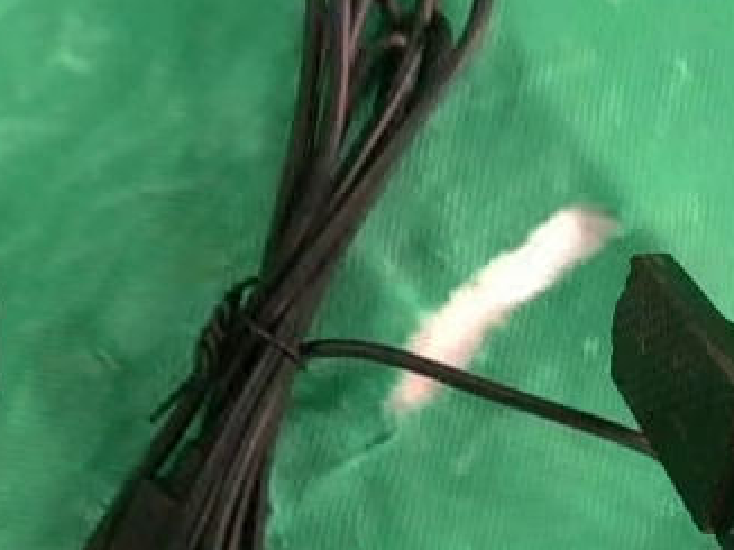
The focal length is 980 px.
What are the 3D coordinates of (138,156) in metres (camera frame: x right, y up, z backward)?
(-0.037, 0.019, -0.153)

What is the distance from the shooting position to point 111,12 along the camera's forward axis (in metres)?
0.152

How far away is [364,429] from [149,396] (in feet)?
0.116

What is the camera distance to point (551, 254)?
16.5 centimetres

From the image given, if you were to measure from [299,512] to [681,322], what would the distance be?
6.6 cm

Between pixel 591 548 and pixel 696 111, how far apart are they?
7.4cm

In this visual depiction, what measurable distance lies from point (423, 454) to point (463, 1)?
0.074 m

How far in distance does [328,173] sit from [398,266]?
0.063 feet

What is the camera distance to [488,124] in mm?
163

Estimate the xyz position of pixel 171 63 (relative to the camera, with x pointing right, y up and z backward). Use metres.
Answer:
(-0.032, 0.034, -0.154)

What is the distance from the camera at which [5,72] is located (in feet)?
0.490

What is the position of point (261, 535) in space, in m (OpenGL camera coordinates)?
(-0.018, -0.042, -0.159)

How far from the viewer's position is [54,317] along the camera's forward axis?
0.500 feet

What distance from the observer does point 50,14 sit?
0.151m

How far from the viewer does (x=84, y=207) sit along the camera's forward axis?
15.2 cm

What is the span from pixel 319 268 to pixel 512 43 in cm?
4.9

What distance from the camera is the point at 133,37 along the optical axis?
0.153 metres

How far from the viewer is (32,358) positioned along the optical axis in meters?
0.152
